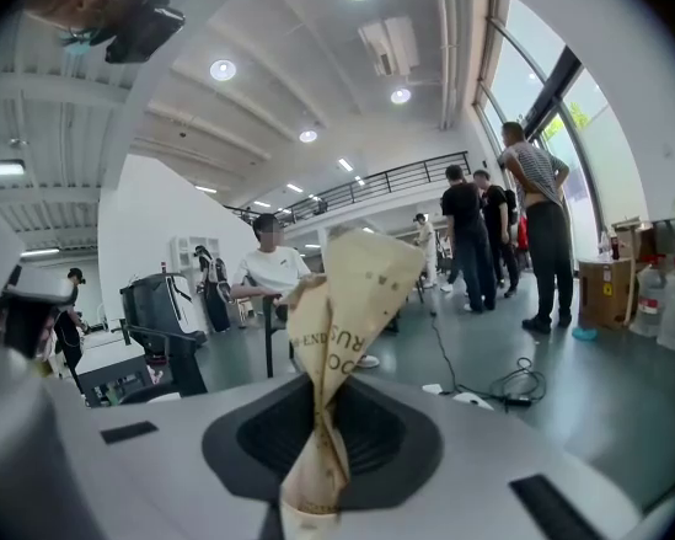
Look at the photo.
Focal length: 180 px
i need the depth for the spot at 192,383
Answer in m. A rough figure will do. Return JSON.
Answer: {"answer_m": 0.18}
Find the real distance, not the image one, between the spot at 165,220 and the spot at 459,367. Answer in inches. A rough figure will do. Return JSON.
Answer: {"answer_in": 181}
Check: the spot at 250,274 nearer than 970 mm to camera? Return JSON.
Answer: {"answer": false}
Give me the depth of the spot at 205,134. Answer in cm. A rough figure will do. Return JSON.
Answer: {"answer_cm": 494}
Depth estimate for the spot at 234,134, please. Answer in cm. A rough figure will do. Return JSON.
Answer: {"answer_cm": 544}
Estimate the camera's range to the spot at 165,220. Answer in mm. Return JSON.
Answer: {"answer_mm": 2650}
